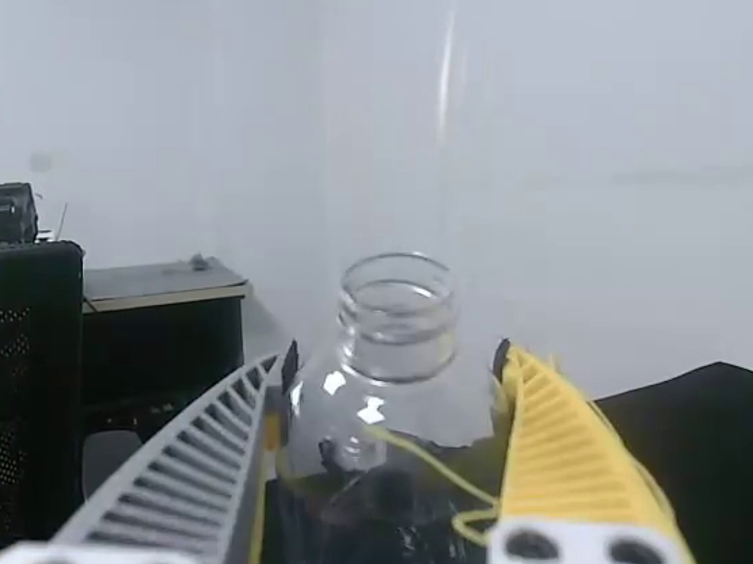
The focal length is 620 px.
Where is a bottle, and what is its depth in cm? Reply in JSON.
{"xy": [369, 510], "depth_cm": 10.7}
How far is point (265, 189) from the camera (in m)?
1.395
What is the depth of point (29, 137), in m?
1.368
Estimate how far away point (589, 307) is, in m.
0.757
